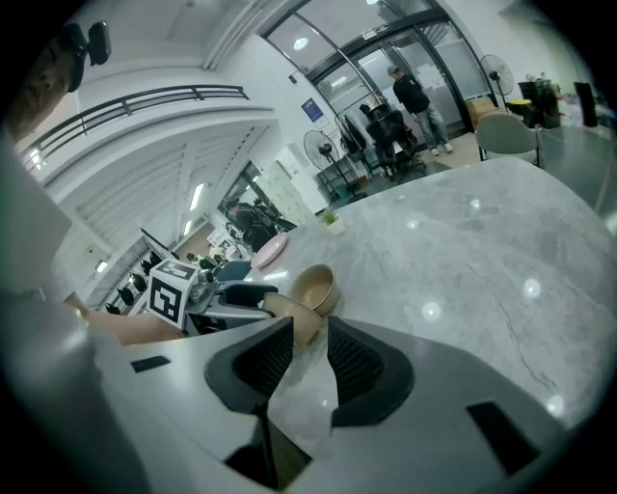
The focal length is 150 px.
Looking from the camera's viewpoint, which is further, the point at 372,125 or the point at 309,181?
the point at 309,181

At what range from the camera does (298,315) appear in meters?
0.189

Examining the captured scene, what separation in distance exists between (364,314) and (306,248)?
35.9 cm

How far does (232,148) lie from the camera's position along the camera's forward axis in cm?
299.2

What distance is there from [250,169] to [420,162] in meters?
4.388

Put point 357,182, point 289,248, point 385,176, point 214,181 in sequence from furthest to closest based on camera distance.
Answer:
point 214,181
point 357,182
point 385,176
point 289,248

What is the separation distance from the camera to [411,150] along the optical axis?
1.532 meters

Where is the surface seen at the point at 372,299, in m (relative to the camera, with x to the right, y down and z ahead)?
(0.107, 0.091, 0.230)

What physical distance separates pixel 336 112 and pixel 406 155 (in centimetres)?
191.6

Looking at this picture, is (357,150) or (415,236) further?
(357,150)

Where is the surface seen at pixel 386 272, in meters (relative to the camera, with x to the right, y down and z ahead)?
(0.141, 0.049, 0.251)

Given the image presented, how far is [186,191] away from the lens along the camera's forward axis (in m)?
2.792

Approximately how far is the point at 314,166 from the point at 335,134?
85.8 centimetres

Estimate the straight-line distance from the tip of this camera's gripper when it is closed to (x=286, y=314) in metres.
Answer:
0.096

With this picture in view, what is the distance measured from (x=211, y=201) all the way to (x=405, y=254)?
5.901m

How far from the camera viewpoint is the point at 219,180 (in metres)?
4.105

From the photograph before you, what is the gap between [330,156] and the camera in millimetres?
2183

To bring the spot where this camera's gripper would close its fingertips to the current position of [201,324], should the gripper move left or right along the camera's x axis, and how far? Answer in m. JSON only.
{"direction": "left", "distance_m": 0.146}

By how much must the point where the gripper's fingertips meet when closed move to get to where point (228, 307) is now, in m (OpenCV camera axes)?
(-0.107, 0.033, 0.075)

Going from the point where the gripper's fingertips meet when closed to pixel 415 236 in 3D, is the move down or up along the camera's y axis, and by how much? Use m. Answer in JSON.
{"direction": "up", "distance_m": 0.072}

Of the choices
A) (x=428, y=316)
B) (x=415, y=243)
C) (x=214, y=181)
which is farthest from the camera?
(x=214, y=181)

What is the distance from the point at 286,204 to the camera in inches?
145.64

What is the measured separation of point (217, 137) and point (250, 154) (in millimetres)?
1369

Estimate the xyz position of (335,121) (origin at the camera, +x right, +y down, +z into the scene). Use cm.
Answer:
(50.7, -254.0, 241.0)

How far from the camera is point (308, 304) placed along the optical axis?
30.6cm

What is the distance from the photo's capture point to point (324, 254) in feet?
1.425

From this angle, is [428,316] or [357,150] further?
[357,150]
